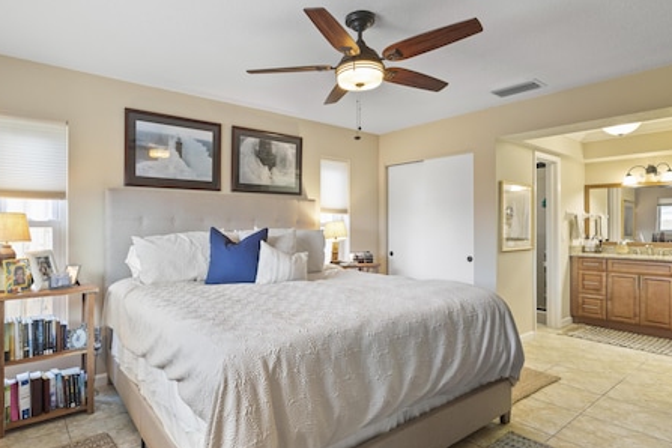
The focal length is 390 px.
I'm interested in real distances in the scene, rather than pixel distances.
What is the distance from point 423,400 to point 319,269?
168 cm

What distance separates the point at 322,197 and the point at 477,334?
2.88m

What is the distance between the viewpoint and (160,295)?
2310 millimetres

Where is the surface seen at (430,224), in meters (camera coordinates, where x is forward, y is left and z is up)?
(4.97, -1.12, -0.01)

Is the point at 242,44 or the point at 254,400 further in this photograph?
the point at 242,44

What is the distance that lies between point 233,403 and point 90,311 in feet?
6.23

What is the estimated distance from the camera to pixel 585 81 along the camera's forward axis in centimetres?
367

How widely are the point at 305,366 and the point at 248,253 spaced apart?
154 cm

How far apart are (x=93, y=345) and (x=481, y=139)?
4161mm

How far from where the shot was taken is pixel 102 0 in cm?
209

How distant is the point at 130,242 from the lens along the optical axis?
3.10 meters

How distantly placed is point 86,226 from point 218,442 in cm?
247

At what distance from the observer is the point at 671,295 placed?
4.91 meters

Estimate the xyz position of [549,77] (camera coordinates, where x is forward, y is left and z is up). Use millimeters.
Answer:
(3529, -1775, 1240)

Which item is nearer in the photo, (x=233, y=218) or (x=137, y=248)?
(x=137, y=248)

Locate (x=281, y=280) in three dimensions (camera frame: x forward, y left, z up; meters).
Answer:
(2.85, 0.41, -0.41)

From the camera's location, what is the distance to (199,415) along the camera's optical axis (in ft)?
4.54

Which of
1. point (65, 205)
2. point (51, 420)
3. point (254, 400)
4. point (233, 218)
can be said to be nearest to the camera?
point (254, 400)

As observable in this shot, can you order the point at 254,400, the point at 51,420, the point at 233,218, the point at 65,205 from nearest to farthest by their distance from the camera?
the point at 254,400 < the point at 51,420 < the point at 65,205 < the point at 233,218

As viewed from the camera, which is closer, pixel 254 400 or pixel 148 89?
pixel 254 400

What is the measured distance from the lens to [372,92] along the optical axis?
3763 millimetres

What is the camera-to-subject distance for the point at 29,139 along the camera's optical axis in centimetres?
273

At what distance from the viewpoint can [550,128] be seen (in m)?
3.95
